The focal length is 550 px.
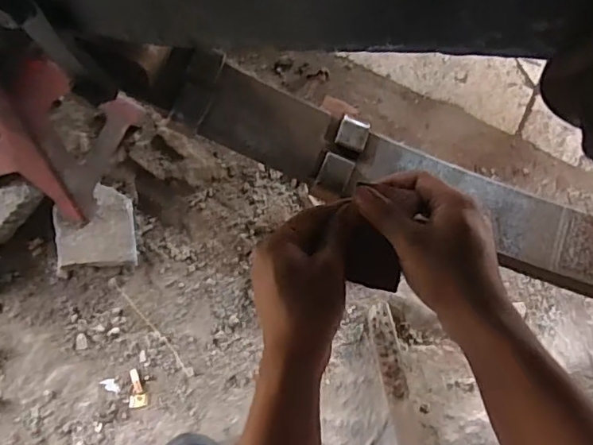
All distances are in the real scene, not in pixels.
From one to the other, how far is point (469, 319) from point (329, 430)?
36.2cm

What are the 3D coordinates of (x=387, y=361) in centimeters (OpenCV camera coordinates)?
(10.9, 16.7, 65.8)

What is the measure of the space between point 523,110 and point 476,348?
51.5cm

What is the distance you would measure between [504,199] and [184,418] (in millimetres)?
458

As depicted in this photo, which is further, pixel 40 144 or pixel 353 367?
pixel 353 367

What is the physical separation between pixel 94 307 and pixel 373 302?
36.5 cm

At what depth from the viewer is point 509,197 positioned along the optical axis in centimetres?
48.6

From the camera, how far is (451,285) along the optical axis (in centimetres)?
37.3

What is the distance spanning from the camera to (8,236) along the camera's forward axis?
0.72 meters

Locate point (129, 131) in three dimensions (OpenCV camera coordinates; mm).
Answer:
(-229, -125, 753)

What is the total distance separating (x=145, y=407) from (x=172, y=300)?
5.34 inches

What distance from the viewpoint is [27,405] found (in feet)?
2.27

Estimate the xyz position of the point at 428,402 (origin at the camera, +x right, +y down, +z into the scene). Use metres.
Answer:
(0.161, 0.219, 0.667)

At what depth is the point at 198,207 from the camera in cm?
72.6

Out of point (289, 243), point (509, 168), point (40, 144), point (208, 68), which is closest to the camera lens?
point (289, 243)

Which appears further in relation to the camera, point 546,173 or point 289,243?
point 546,173

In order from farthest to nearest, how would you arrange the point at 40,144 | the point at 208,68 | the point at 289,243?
the point at 40,144 → the point at 208,68 → the point at 289,243

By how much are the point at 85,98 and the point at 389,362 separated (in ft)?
1.48

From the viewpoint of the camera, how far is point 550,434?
0.33 metres

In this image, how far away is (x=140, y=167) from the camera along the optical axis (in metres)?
0.75

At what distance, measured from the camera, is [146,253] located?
0.73 metres

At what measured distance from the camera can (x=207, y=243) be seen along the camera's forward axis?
0.72 metres

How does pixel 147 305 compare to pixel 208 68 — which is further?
pixel 147 305
